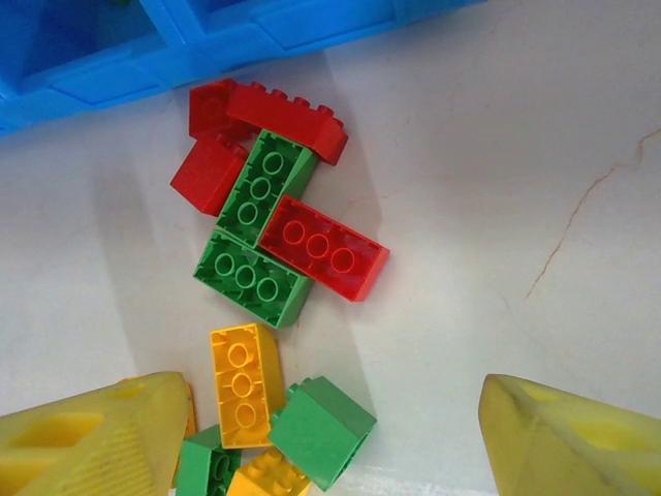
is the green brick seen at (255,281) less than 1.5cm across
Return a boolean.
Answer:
False
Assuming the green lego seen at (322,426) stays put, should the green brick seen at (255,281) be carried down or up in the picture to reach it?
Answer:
down
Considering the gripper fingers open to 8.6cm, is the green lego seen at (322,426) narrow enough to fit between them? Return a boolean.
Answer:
True
